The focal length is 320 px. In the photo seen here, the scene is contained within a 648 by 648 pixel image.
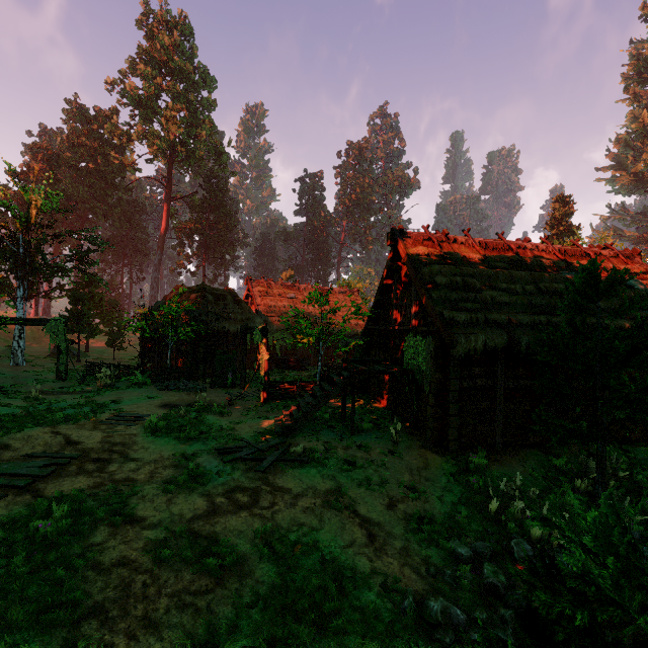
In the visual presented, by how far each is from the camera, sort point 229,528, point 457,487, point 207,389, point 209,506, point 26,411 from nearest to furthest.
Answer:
point 229,528 → point 209,506 → point 457,487 → point 26,411 → point 207,389

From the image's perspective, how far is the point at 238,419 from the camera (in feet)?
41.1

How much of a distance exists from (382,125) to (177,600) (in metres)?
92.6

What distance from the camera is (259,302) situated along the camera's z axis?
28.9m

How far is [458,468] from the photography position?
9.20m

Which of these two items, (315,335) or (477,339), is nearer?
(477,339)

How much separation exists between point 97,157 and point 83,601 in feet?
217

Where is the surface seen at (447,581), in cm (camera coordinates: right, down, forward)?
(214, 449, 564)

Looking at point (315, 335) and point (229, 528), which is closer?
point (229, 528)

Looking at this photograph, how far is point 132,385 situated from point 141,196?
63.5 meters

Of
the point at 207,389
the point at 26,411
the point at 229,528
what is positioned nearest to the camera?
the point at 229,528

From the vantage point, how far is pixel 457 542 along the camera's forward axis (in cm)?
661

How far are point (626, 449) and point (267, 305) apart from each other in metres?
24.2

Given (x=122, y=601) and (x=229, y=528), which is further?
(x=229, y=528)

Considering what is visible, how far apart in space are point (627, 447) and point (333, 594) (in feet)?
38.1

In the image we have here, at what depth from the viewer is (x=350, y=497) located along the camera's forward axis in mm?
7602

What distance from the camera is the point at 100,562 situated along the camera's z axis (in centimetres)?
502

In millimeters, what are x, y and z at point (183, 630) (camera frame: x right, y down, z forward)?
(-1828, 3992, 4223)

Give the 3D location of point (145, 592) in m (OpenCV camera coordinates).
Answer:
(-2.56, 3.84, 4.63)

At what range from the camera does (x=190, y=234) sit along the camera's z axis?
54.8 meters

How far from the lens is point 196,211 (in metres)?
59.6

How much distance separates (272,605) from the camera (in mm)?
4688

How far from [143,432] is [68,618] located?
22.3 ft
